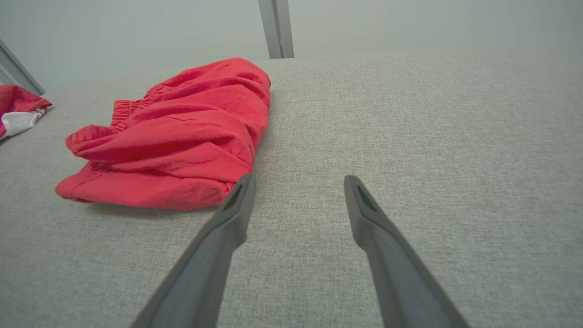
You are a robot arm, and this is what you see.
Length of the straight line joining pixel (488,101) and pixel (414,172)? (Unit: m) approx. 0.138 m
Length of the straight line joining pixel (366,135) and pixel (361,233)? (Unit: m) approx. 0.135 m
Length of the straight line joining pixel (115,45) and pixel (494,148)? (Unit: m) approx. 0.976 m
